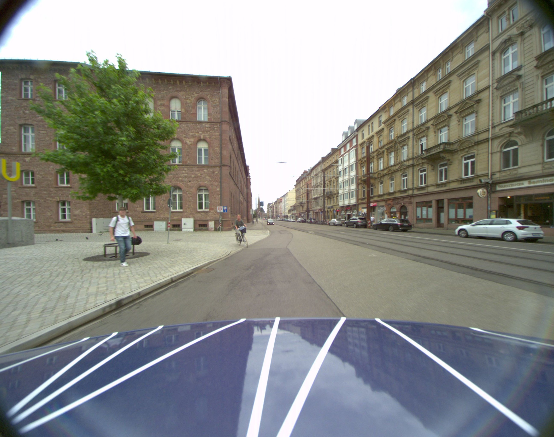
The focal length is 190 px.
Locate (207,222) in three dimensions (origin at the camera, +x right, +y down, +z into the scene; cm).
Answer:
(-772, 21, 2126)

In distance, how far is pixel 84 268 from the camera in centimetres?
637

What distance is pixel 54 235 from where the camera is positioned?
16.5m

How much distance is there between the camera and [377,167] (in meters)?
32.4

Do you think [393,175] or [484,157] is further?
[393,175]

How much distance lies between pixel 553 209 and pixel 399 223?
370 inches

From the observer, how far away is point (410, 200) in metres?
25.2

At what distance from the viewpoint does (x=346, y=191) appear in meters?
42.7

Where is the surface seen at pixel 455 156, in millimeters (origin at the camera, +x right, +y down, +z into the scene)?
(17895, -6488, 19596)

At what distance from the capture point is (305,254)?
8.36 metres

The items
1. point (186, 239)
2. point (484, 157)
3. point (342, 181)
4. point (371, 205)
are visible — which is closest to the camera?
point (186, 239)

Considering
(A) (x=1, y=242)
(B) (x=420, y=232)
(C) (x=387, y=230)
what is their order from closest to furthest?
1. (A) (x=1, y=242)
2. (B) (x=420, y=232)
3. (C) (x=387, y=230)

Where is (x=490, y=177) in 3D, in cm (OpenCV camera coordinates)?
(1814, -368, 1664)

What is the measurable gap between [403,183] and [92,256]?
1259 inches

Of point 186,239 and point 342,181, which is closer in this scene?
point 186,239

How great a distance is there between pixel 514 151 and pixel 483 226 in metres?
9.53

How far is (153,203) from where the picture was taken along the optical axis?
21049 millimetres

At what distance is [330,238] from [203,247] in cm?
884

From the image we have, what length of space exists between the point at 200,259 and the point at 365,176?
33626mm

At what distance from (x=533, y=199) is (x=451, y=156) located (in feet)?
25.0

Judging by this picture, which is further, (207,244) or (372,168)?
(372,168)

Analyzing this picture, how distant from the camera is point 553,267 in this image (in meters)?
5.96

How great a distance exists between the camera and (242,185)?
46.1m
